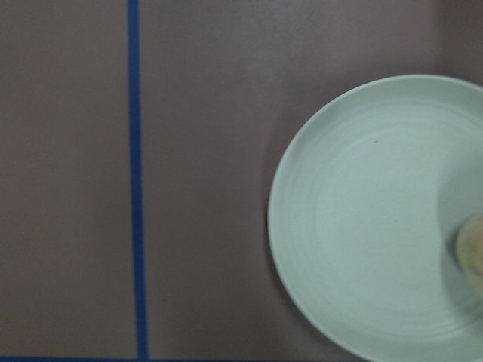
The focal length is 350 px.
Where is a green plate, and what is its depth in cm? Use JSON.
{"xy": [378, 182], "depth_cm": 28.7}
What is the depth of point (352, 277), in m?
0.288
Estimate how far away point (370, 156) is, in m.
0.286
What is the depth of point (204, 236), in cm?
29.9
